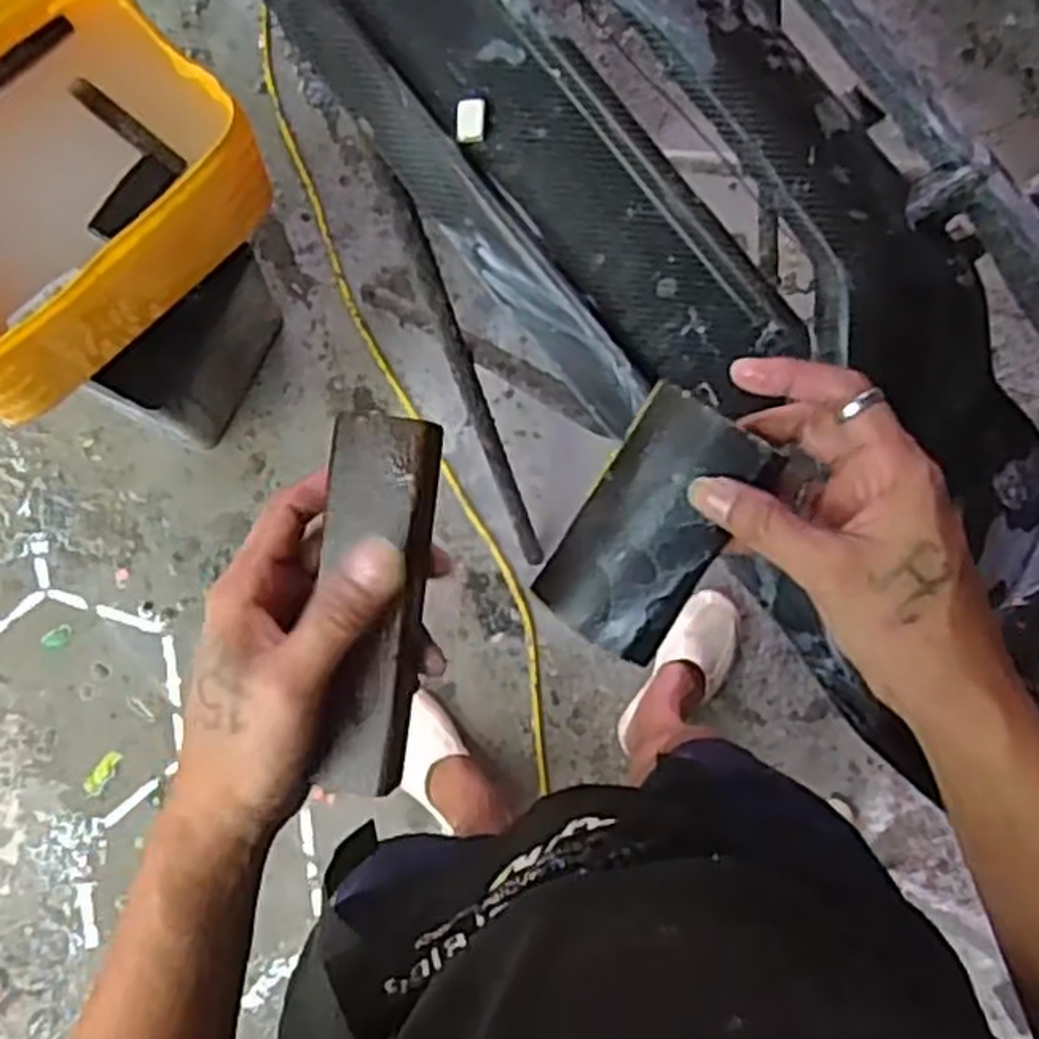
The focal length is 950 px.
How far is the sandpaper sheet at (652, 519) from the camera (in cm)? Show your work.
Edges: (730, 418), (584, 638)
True size ≈ 11.5 cm
Size in the image = √((730 - 584)² + (638 - 418)²) = 264 px
Distance = focal length · true size / size in the image = 950 · 11.5 / 264 = 41.4 cm
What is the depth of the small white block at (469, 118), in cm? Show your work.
Edges: (472, 97), (472, 145)
True size ≈ 3.0 cm
Size in the image = 145 - 97 = 48 px
Distance = focal length · true size / size in the image = 950 · 3.0 / 48 = 59.4 cm
